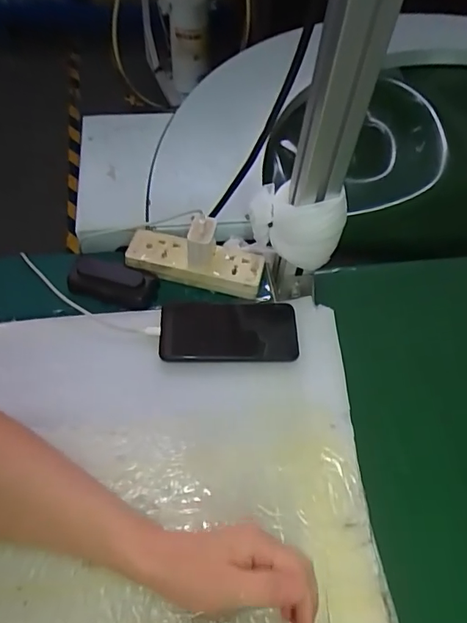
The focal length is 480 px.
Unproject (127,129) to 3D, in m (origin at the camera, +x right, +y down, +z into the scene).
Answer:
(-0.168, -0.290, 0.758)

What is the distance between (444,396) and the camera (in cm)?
71.8

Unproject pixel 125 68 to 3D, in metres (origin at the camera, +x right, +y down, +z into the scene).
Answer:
(-0.542, -1.217, 2.382)

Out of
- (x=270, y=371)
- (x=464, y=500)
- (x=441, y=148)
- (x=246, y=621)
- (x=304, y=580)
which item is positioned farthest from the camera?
(x=441, y=148)

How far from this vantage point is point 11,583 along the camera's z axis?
41.3 cm

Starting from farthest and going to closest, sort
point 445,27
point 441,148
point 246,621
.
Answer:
point 445,27
point 441,148
point 246,621

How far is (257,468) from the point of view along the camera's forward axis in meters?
0.482

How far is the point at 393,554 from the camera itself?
0.727 m

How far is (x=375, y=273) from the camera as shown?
0.671 m

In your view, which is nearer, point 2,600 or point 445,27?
point 2,600

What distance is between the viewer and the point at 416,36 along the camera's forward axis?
981 millimetres

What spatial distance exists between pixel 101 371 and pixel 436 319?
18.50 inches

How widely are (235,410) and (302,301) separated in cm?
15.7

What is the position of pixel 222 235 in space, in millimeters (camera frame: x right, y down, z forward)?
(-15, -103, 645)

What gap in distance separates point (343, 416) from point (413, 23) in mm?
912

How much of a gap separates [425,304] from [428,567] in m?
0.384

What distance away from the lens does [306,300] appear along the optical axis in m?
0.579

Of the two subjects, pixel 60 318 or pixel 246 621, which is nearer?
pixel 246 621

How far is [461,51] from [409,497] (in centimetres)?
89.5

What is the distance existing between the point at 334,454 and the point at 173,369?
193 mm

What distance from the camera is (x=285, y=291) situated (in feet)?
1.945

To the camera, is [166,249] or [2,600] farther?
[166,249]

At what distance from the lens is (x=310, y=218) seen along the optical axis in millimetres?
479
